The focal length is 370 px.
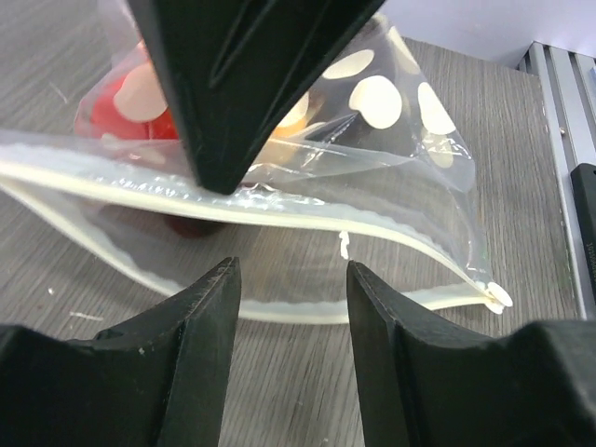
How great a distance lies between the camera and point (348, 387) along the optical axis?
0.598ft

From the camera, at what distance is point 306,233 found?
231 millimetres

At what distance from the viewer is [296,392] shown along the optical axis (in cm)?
17.8

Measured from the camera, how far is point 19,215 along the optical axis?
0.690 feet

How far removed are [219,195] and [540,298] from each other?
217mm

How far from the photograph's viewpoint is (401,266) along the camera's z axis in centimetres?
22.7

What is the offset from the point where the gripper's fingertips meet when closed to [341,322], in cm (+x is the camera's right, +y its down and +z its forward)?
(2.6, 3.7, 5.1)

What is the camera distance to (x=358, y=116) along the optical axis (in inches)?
6.98

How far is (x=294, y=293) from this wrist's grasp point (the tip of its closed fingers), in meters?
0.062

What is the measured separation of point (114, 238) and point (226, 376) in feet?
0.418

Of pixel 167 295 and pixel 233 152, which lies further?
pixel 167 295

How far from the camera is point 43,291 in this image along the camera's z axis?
18.8 centimetres

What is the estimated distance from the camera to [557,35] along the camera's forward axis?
0.418 m

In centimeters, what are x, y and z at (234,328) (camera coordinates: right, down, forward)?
(-2.3, 3.7, 13.2)

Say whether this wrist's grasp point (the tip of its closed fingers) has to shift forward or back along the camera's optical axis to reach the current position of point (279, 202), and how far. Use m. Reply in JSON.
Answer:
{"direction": "back", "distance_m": 0.027}

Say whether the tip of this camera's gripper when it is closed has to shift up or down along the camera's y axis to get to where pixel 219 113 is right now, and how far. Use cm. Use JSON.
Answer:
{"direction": "up", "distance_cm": 4.8}

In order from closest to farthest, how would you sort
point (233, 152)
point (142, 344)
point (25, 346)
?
1. point (25, 346)
2. point (142, 344)
3. point (233, 152)

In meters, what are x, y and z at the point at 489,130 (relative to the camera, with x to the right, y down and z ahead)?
(0.168, -0.083, 0.319)

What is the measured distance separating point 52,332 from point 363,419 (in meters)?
0.156

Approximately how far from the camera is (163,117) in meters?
0.184

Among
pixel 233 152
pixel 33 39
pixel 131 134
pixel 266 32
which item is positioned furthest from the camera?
pixel 33 39

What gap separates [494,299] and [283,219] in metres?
0.162

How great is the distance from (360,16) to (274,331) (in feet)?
0.498

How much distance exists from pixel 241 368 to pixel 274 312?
33 mm

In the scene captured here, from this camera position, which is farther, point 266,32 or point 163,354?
point 266,32

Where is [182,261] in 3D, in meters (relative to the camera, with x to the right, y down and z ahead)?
(-0.066, 0.021, 0.209)

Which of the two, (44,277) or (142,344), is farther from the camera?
(44,277)
